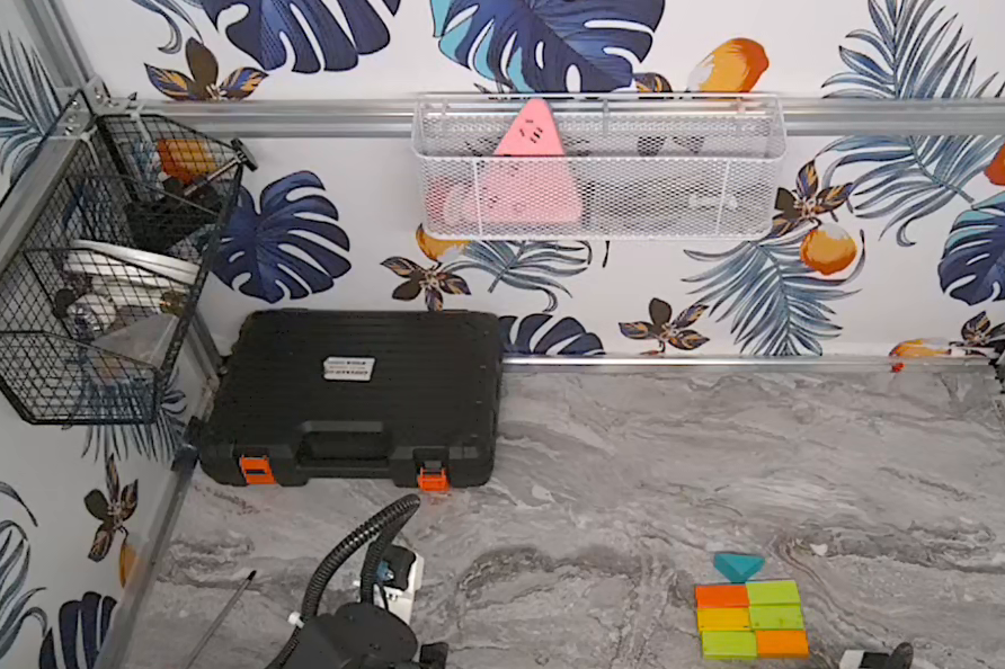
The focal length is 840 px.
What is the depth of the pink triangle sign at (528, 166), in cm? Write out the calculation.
Edge pixels: (528, 103), (528, 228)
Actual span ~ 13.1 cm
Apparent span = 228 - 103 = 125 px
Distance = focal length * actual span / apparent span = 840 * 13.1 / 125 = 88.0 cm
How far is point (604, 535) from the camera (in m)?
1.052
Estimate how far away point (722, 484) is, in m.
1.107
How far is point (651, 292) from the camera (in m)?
1.193
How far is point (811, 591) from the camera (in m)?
1.010
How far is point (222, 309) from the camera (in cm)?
121.5
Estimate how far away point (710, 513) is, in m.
1.079
